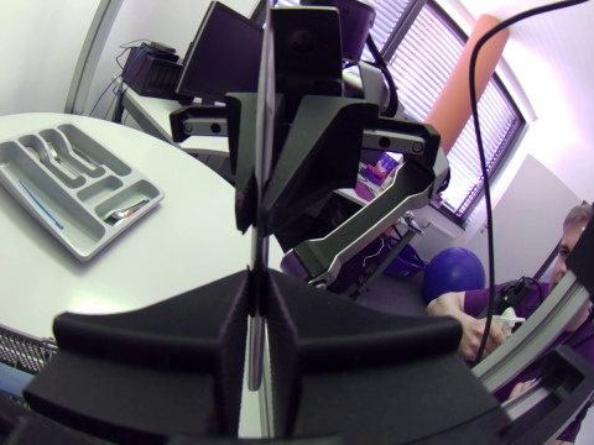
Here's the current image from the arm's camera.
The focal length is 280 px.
Q1. Looking at this photo, what's the depth of the spot at pixel (265, 186) (cm)? Round it.
A1. Approximately 9 centimeters

Q2. What's the spatial distance between the spot at pixel (206, 140) and the spot at pixel (86, 158) (cm)? Round it.
A2. Approximately 57 centimeters

Q3. Between the spot at pixel (401, 37) and the spot at pixel (469, 124), how far is it (cm)? Round it.
A3. Approximately 123 centimeters

Q4. From where the camera stands, is the spot at pixel (206, 140) or the spot at pixel (469, 124) closer?
A4. The spot at pixel (206, 140)

Q5. Report the depth value at the spot at pixel (401, 37). In cm, please. Round it.
A5. Approximately 205 centimeters

Q6. Judge whether the spot at pixel (151, 45) lies more than 49 centimeters away from the camera.
A6. Yes

